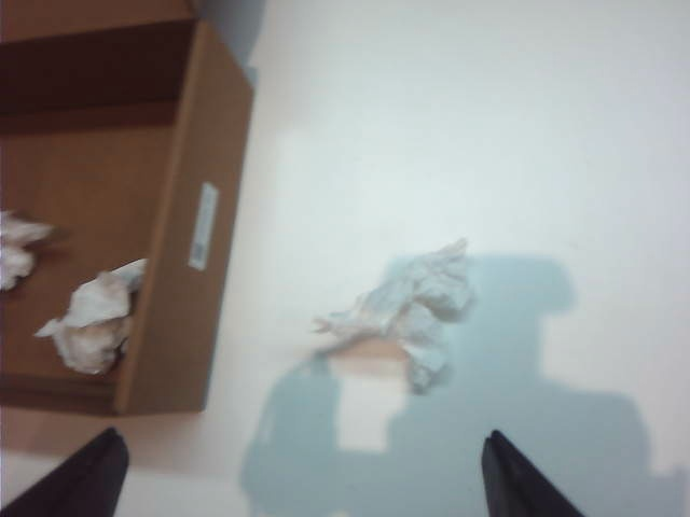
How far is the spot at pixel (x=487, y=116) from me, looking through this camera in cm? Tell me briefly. 25 cm from the camera.
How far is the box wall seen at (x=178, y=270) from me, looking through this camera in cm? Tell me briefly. 22 cm from the camera.
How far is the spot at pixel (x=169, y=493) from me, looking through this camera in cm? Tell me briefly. 24 cm from the camera.
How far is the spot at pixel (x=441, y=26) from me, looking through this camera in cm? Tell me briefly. 27 cm from the camera.
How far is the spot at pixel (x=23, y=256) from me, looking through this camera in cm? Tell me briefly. 29 cm from the camera.
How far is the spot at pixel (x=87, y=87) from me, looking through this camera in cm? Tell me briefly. 30 cm from the camera.
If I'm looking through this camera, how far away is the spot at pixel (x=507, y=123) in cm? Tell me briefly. It's 24 cm away.
